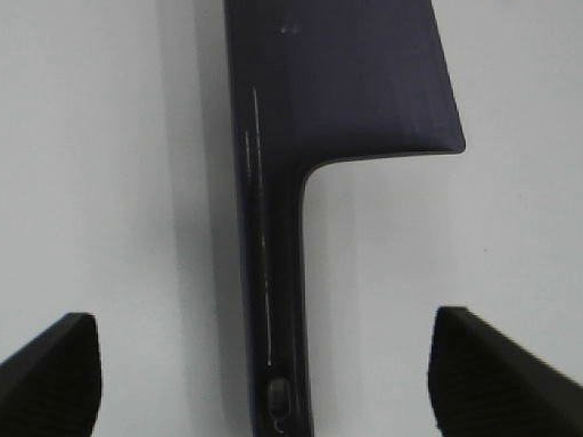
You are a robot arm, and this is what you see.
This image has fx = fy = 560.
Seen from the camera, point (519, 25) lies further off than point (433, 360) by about 6.5 in.
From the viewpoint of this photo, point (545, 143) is 11.6 in away.
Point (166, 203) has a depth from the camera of 10.4 in.
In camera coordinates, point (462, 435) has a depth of 4.3 in.
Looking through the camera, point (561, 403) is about 3.3 in away.
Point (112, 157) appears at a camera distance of 10.1 in.
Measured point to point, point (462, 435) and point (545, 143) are 8.9 in apart.
